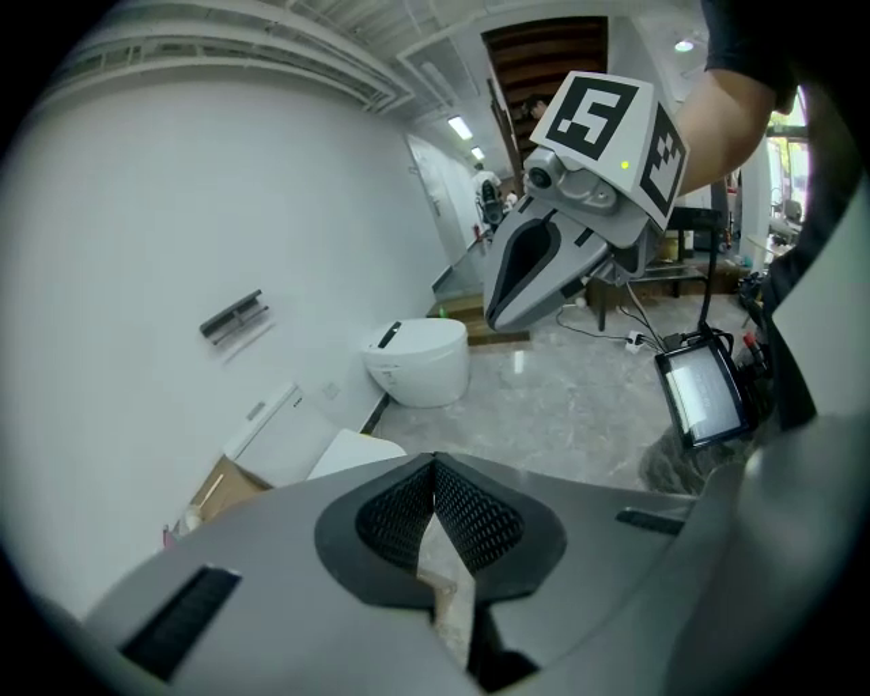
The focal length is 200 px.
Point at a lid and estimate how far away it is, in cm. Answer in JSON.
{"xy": [409, 337], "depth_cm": 121.1}
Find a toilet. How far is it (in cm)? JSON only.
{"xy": [286, 443], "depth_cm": 62.9}
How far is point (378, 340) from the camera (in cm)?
124.1
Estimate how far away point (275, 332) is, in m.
0.851
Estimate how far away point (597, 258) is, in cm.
10.0
